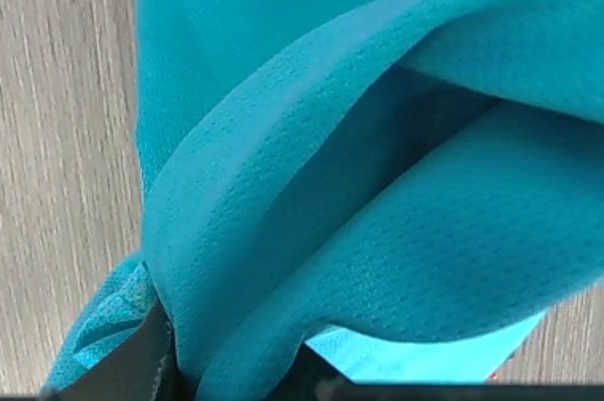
(1) The cloth at (403, 151) closer than 0.1 metres to the fingertips?
Solution: Yes
